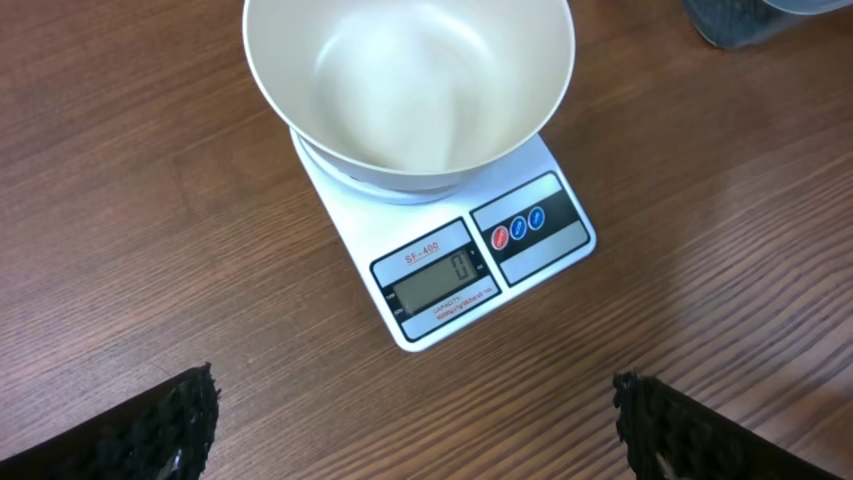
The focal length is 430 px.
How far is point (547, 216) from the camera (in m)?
0.287
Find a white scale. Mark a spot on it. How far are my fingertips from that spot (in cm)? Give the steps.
Where the fingertips would meet: at (422, 394), depth ≈ 9.5 cm
White scale: at (451, 254), depth ≈ 27.4 cm
Ahead = object depth - fingertip depth = 27.4 - 9.5 = 17.9 cm
Right of the fingertips ≈ 1.6 cm
Down from the fingertips ≈ -2.6 cm
Straight-line distance = sqrt(ahead^2 + right^2 + down^2) = sqrt(17.9^2 + 1.6^2 + (-2.6)^2) = 18.2 cm
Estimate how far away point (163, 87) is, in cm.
30.5
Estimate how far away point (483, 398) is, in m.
0.275
